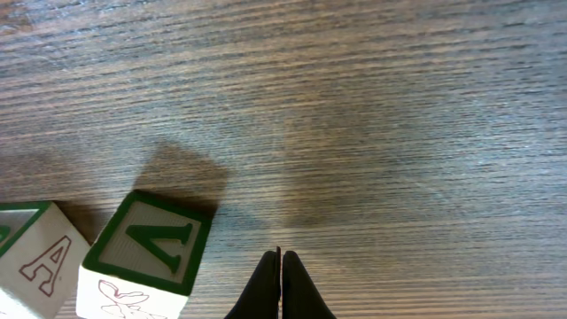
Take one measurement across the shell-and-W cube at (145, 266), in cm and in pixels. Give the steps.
Physical size ≈ 3.0 cm
Edge pixels: (92, 247), (192, 283)
Size in the image = sqrt((192 - 92)^2 + (283 - 247)^2) = 106 px
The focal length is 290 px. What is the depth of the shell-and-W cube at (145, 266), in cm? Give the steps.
Distance from the camera = focal length * physical size / size in the image = 290 * 3.0 / 106 = 8.2 cm
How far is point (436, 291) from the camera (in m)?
0.122
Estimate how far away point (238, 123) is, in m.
0.079
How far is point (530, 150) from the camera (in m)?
0.079
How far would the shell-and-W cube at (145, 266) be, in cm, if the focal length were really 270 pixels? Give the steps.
Distance from the camera = focal length * physical size / size in the image = 270 * 3.0 / 106 = 7.6 cm
